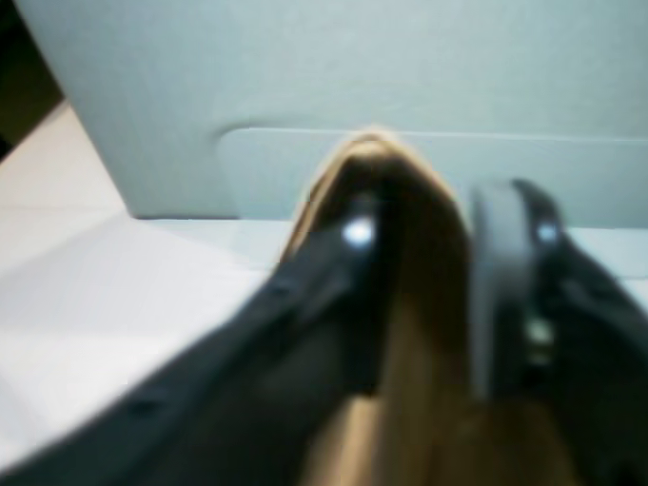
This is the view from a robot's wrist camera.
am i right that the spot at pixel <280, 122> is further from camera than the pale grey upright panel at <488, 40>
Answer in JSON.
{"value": true}

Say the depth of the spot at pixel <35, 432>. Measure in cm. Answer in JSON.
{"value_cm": 40}

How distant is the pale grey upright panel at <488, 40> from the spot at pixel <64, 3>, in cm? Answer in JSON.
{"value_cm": 29}

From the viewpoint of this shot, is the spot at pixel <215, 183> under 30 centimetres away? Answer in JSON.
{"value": false}

